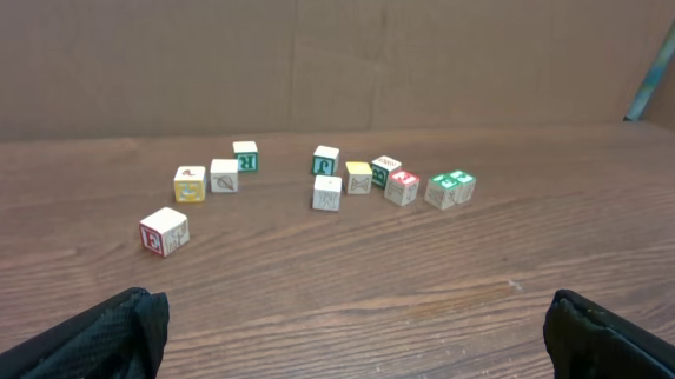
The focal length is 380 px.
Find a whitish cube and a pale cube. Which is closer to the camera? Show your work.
Whitish cube: pixel (164, 227), depth ≈ 33.9 cm
Pale cube: pixel (224, 167), depth ≈ 44.7 cm
Comparison: 33.9 < 44.7
Closer: whitish cube
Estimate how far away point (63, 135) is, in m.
0.54
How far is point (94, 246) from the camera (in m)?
0.35
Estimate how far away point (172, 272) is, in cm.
33.4
